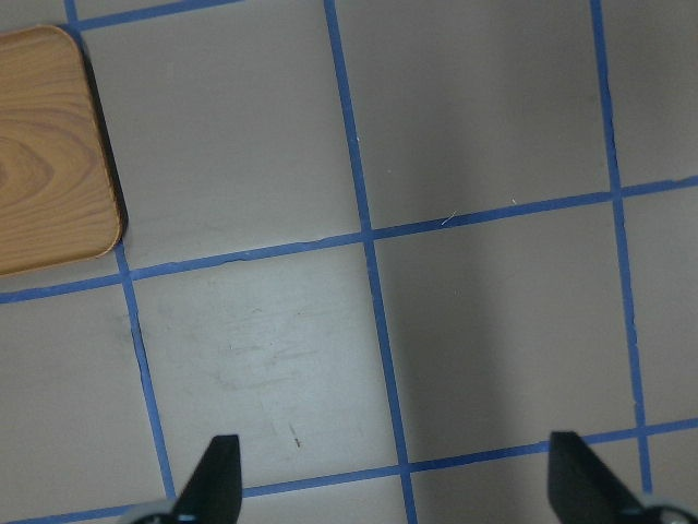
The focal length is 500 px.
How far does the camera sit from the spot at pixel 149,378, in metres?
Approx. 0.507 m

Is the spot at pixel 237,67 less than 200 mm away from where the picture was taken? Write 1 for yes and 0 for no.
0

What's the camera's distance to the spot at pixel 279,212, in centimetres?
Approx. 48.9 cm

